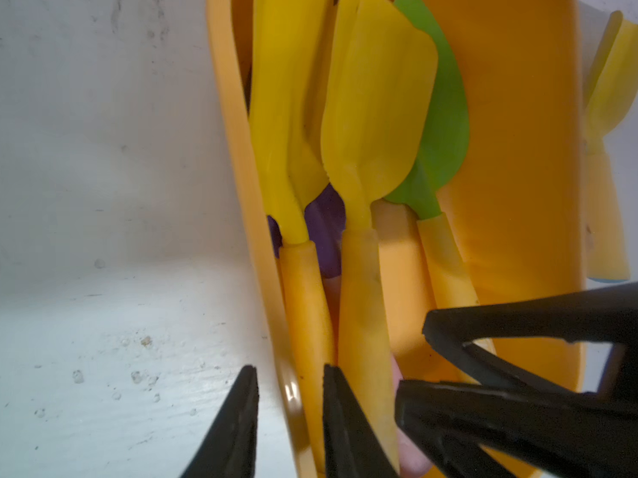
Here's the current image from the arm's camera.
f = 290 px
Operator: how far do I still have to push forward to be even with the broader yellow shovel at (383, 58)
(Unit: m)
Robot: The broader yellow shovel at (383, 58): 0.088 metres.
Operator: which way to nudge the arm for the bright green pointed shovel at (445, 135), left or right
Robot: Easy: right.
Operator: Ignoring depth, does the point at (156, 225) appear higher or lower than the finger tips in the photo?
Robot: In the photo, the point at (156, 225) appears higher than the finger tips.
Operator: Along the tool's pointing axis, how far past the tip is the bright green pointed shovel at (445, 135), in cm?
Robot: 10.6 centimetres from the fingertips.
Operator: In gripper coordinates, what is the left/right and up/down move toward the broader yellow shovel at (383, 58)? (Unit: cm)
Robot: It's 4.0 centimetres right and 9.0 centimetres up.
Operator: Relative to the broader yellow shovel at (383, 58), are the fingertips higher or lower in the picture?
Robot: The fingertips are lower in the picture.
